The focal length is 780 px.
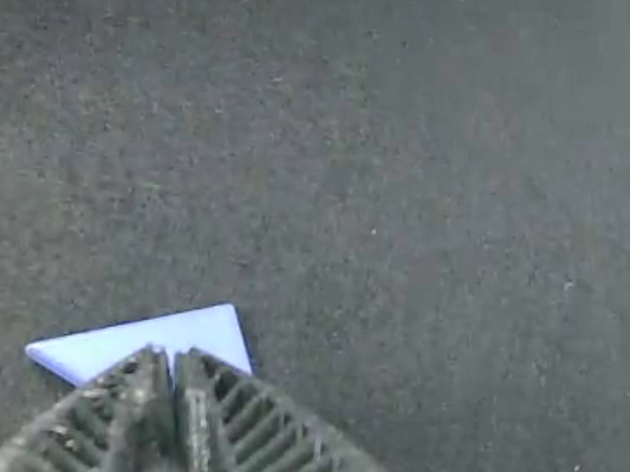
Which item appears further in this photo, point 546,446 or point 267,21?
point 267,21

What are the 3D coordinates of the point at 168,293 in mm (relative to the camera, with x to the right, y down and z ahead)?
(-35, 14, 188)

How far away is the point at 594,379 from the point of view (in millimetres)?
215

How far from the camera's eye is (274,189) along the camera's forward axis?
20.8 centimetres

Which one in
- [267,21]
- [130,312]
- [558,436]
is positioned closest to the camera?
[130,312]

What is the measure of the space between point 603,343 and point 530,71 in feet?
0.280

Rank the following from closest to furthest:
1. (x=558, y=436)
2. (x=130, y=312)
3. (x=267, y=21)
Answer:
(x=130, y=312)
(x=558, y=436)
(x=267, y=21)

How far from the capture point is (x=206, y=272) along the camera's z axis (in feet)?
0.633

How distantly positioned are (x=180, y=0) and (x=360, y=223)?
0.082 metres

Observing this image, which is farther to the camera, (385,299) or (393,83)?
(393,83)

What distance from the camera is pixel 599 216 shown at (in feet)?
0.776

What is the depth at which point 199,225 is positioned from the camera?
19.7cm

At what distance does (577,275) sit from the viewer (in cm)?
22.6

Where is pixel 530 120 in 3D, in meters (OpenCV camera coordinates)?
(0.063, -0.034, 0.243)

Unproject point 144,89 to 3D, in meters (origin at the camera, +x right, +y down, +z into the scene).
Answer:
(-0.045, -0.039, 0.208)

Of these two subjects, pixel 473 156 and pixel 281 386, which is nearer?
pixel 281 386

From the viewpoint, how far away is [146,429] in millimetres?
116

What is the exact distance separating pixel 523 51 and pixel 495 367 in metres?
0.103

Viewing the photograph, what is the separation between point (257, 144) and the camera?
21.2cm

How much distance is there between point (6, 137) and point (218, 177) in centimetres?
5.4

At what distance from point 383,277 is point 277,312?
31 millimetres

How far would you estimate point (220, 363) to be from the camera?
127 mm
